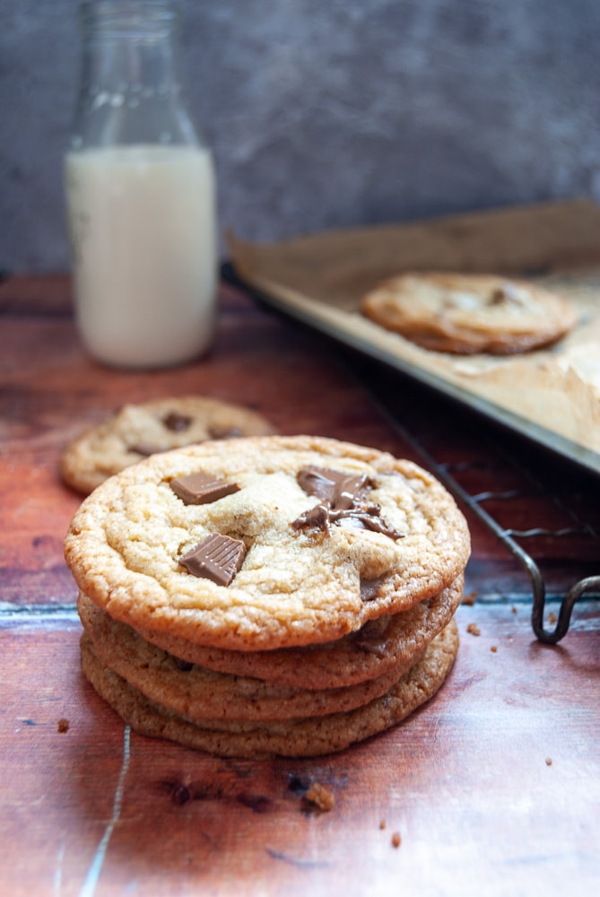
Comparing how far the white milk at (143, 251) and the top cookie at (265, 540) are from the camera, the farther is the white milk.
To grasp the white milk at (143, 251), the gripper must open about 2.3 inches.
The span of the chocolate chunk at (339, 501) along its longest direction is 1.3 inches.
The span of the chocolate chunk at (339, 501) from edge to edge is 0.7 inches.
